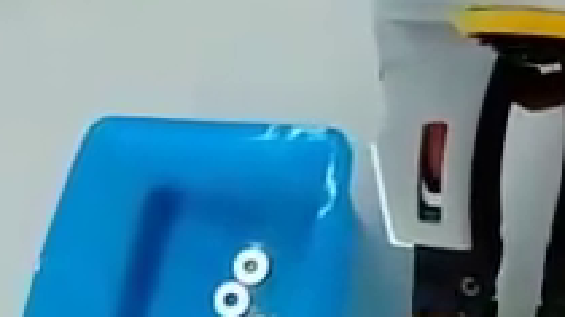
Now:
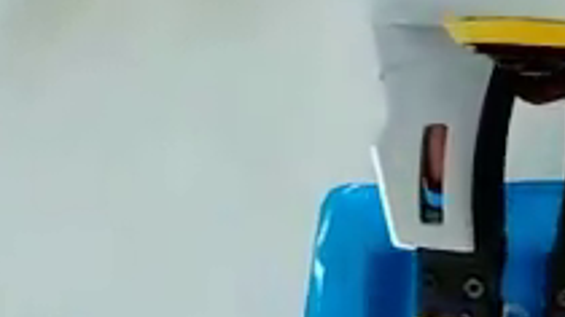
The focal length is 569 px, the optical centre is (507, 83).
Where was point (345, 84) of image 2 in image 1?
[170, 45]
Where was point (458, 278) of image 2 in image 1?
moved
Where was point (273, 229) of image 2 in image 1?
hidden
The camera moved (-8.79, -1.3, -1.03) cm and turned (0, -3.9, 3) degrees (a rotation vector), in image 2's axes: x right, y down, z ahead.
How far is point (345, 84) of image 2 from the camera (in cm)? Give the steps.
Match in image 1: (170, 45)
Lens distortion: too large to triangulate
Estimated depth ≈ 31.8 cm
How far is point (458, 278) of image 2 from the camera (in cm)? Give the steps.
Match in image 1: it moved, so can't triangulate
Estimated depth ≈ 14.5 cm
